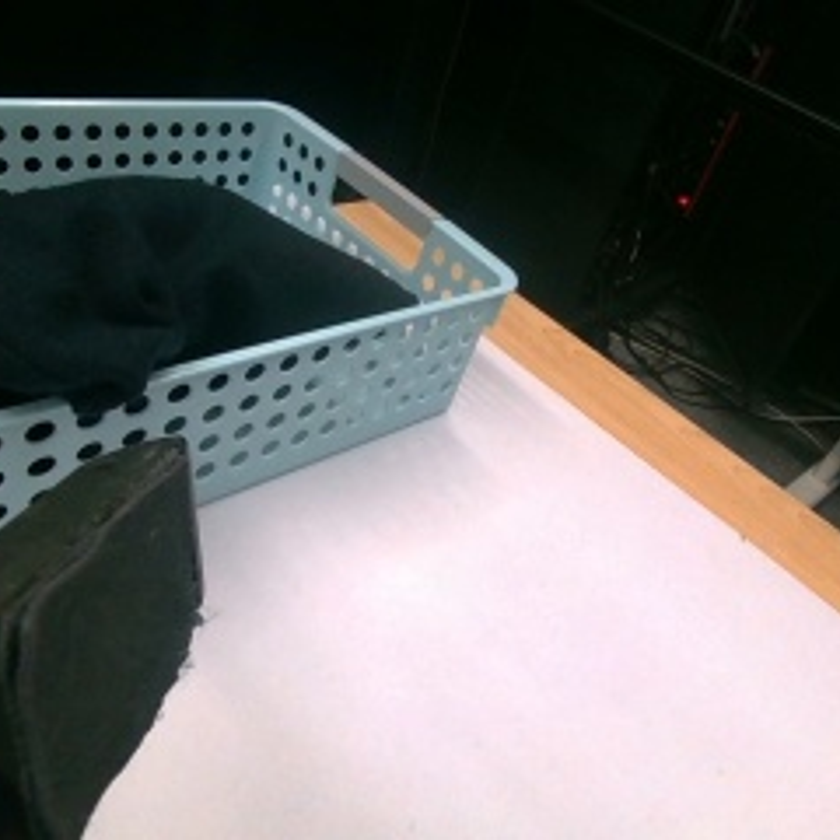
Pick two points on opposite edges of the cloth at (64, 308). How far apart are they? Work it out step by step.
Real size ~ 6.5 cm
Edge pixels: (44, 192), (83, 412)
Size in pixels = sqrt((83 - 44)**2 + (412 - 192)**2) = 223 px
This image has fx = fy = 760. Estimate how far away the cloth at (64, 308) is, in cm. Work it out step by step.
Depth = focal length * real size / size in pixels = 760 * 6.5 / 223 = 22.2 cm
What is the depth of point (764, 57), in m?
1.67
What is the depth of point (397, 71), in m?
1.41
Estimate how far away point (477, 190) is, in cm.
154.1
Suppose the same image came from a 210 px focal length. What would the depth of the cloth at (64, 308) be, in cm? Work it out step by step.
Depth = focal length * real size / size in pixels = 210 * 6.5 / 223 = 6.1 cm
